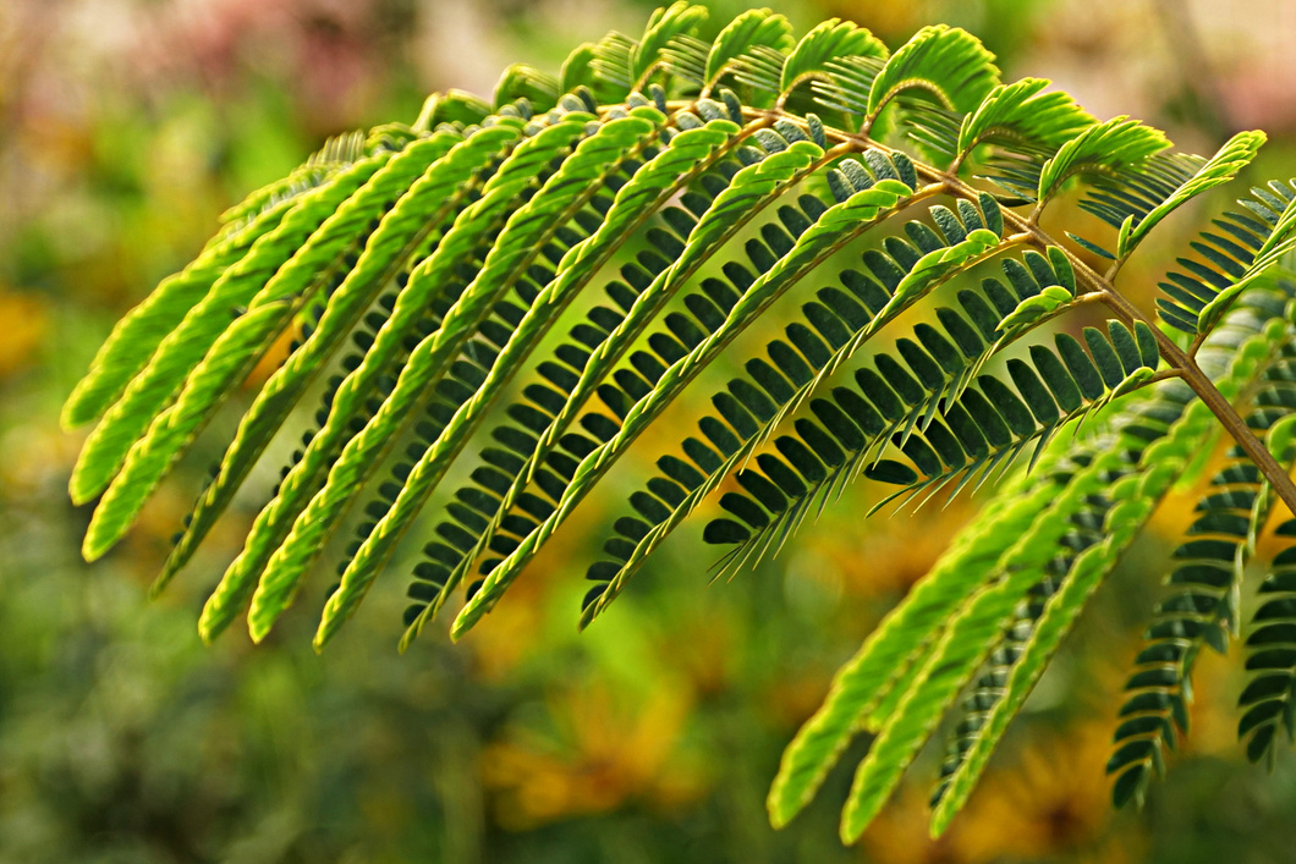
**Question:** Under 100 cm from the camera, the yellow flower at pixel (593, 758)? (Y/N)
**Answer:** Y

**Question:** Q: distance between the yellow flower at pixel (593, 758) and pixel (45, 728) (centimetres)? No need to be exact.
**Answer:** ~19 cm

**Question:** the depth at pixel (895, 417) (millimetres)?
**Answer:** ~360 mm

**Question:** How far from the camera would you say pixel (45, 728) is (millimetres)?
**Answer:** ~766 mm

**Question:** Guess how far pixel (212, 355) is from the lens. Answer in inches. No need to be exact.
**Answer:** ~15 in

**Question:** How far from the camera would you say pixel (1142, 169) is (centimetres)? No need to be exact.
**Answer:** ~38 cm

